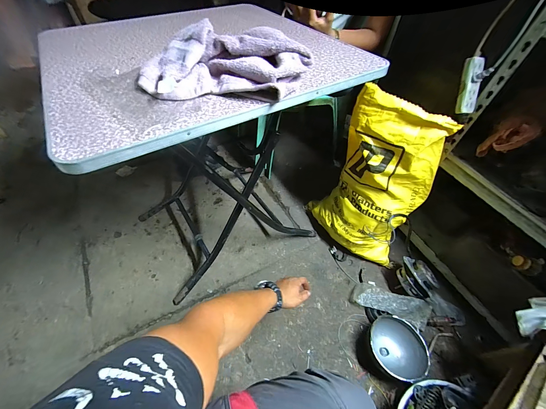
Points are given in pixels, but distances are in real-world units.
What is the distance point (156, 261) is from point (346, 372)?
74.7cm

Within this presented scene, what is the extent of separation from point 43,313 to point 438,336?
1.30 metres

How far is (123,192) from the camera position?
3.704ft

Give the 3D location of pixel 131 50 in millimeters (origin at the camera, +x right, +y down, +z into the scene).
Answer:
(-298, -325, 516)

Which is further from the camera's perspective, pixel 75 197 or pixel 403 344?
pixel 75 197

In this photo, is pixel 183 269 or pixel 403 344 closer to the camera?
pixel 403 344

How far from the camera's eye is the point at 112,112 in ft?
1.15

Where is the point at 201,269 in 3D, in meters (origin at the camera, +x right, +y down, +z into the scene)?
(-0.241, 0.218, 0.826)

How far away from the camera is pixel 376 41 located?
2.861ft

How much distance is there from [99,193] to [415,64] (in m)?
1.37

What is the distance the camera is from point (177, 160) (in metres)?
1.18

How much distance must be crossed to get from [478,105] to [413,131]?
192 millimetres

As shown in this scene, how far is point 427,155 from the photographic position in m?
0.74

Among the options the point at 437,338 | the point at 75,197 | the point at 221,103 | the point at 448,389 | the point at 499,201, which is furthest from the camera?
the point at 75,197

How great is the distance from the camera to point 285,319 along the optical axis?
2.742ft

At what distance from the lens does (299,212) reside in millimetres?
1129

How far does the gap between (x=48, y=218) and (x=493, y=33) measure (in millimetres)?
1600

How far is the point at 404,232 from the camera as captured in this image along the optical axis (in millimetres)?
1000

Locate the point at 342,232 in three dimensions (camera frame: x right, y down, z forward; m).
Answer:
(0.267, 0.106, 0.935)

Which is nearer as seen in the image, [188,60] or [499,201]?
[188,60]

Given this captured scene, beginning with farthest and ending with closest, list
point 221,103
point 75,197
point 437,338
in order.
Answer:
point 75,197 > point 437,338 > point 221,103

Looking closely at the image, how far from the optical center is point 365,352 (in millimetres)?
788

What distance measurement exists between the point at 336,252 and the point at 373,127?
50.3 centimetres
